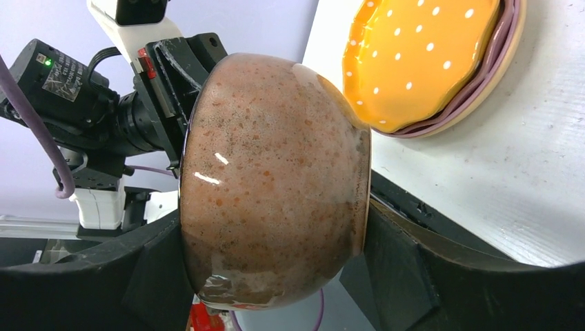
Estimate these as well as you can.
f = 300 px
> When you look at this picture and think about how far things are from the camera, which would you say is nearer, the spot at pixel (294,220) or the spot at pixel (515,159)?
The spot at pixel (294,220).
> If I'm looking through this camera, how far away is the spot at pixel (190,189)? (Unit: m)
About 0.103 m.
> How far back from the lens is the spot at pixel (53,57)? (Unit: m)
About 0.216 m.
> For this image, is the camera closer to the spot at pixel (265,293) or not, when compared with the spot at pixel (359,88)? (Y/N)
Y.
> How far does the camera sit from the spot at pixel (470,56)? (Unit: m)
About 0.249 m.
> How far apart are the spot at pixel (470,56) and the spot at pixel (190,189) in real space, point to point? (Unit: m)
About 0.256 m.
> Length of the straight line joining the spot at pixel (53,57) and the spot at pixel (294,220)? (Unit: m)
About 0.228 m.
